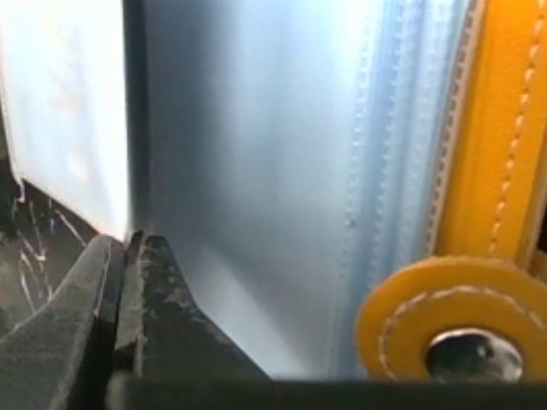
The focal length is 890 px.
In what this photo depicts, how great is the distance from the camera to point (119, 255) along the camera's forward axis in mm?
130

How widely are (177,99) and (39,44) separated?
4.5 centimetres

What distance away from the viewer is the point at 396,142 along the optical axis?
118 millimetres

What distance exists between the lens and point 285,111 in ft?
0.437

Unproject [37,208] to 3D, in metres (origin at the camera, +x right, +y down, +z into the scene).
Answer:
(-0.070, 0.001, 0.259)

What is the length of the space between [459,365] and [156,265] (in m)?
0.041

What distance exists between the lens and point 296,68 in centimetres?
12.8

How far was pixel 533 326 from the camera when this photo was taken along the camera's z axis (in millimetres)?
105

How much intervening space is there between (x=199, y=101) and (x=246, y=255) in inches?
1.09

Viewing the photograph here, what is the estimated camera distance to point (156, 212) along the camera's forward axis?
0.588 ft

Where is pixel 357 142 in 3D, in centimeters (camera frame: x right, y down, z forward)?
(1.1, -0.9, 12.3)

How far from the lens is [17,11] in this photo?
0.191 meters

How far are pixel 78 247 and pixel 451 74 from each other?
0.158 metres

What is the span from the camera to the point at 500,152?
0.109 metres

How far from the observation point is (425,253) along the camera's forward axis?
0.123m

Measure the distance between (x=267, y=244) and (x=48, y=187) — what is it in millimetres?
79

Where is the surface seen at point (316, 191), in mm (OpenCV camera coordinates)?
(6, -2, 134)

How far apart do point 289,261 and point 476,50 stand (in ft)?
0.169
